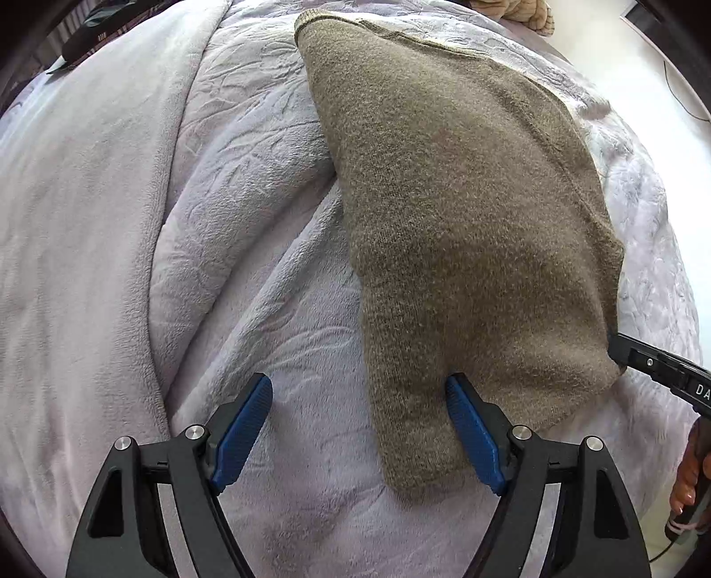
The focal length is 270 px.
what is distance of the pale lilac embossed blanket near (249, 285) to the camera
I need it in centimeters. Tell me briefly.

Somewhere near 17.7 cm.

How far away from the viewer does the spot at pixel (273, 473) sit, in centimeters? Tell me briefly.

It's 14.7 cm away.

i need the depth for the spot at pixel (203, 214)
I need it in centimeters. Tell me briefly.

Close to 16.6 cm.

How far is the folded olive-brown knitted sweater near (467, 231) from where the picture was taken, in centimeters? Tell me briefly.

Its depth is about 13.5 cm.

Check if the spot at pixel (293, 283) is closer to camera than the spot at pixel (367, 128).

No

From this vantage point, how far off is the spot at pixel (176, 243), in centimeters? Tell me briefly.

Roughly 16.0 cm from the viewpoint.

